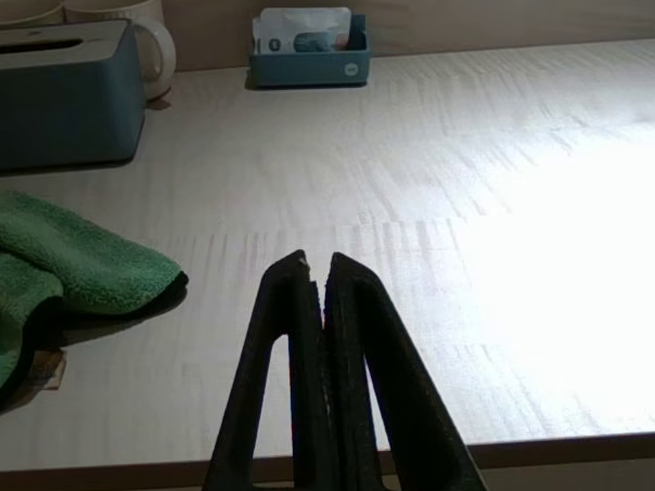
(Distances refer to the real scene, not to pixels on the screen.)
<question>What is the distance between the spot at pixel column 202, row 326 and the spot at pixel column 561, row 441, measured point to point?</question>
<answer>around 204 millimeters</answer>
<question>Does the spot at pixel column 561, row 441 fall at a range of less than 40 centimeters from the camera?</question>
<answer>yes</answer>
